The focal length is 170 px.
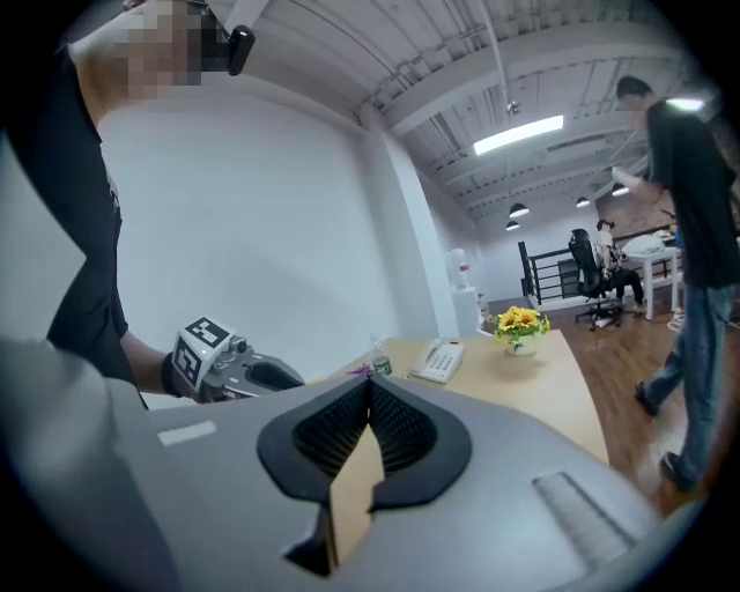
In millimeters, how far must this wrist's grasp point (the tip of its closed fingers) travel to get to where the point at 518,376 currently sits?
625

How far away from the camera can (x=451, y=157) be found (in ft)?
8.08

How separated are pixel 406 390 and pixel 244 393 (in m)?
0.21

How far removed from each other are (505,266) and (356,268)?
224.33 inches

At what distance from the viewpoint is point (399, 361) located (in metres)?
0.84

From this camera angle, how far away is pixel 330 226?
1022mm

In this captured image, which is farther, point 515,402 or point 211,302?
point 211,302

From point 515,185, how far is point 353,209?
4798 mm

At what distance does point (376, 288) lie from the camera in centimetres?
124.1

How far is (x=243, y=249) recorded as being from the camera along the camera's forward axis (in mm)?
649

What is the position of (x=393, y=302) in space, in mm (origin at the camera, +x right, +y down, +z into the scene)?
(177, 80, 1368)

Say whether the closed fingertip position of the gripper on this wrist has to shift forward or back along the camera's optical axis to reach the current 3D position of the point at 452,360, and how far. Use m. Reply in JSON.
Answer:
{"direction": "forward", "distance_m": 0.500}

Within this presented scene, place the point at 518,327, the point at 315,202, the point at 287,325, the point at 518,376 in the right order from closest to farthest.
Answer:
the point at 518,376 → the point at 518,327 → the point at 287,325 → the point at 315,202

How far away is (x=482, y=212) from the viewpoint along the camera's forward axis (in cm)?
488.2

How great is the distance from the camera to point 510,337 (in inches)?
20.67

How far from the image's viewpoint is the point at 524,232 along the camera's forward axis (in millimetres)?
4295

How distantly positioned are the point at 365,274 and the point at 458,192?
454.1cm

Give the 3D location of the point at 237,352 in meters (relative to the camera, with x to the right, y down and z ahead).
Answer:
(-0.193, 0.087, 0.210)

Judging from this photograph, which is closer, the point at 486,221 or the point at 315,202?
the point at 315,202

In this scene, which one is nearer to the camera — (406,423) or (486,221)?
(406,423)

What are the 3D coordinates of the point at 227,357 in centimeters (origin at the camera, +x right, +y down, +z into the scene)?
(-19.7, 9.0, 19.1)

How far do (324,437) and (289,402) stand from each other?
24mm

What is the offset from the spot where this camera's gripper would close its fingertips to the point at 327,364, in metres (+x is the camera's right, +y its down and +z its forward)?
(-0.221, 0.329, 0.759)

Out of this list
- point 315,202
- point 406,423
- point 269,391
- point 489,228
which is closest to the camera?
point 406,423

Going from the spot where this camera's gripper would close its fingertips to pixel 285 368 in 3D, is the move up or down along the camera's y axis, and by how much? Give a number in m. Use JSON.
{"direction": "down", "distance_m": 0.065}

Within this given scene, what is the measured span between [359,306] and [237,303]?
0.67 meters

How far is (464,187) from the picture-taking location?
12.459 feet
